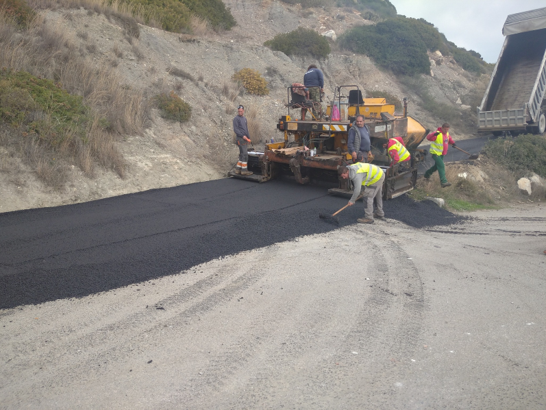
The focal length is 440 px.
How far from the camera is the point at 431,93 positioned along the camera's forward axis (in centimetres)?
2573

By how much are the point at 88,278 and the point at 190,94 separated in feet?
33.1

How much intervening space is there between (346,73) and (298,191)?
17149 millimetres

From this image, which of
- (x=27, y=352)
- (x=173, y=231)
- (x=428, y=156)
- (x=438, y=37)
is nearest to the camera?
(x=27, y=352)

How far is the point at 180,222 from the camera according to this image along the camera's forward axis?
6882 mm

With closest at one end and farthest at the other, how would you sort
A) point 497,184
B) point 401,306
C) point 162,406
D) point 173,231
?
point 162,406, point 401,306, point 173,231, point 497,184

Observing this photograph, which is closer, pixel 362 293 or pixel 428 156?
pixel 362 293

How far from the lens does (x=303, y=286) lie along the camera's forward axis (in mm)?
4727

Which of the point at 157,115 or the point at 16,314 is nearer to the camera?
the point at 16,314

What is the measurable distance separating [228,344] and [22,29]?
1166cm

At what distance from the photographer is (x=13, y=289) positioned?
14.6 feet

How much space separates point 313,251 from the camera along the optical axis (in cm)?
586

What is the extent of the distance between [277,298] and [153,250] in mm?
2036

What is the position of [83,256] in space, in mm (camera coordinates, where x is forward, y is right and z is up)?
(5393, -2331, -630)

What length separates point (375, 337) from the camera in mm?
3719

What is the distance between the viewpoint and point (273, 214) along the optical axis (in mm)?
7406

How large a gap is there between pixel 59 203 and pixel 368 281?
601cm

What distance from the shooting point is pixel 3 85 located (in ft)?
28.3

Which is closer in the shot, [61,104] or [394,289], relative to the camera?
[394,289]

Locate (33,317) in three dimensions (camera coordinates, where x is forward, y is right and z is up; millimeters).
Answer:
(3979, -2175, -1026)

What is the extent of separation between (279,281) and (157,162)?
6460 mm

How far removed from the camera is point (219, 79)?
16.1 meters

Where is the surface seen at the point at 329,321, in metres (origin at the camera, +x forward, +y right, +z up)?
(3.98, 0.51, -1.06)
